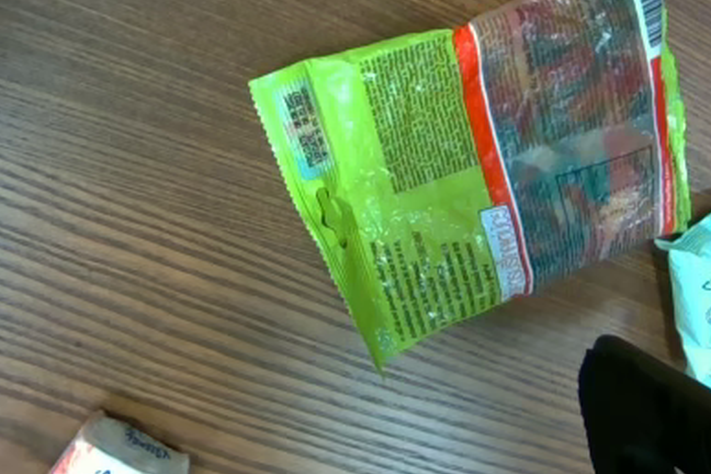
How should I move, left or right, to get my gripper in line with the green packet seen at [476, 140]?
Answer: Right.
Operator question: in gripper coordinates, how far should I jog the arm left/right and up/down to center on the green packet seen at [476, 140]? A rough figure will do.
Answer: Right 8 cm, down 3 cm.
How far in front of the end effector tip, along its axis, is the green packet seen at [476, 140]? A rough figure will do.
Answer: 15 cm.
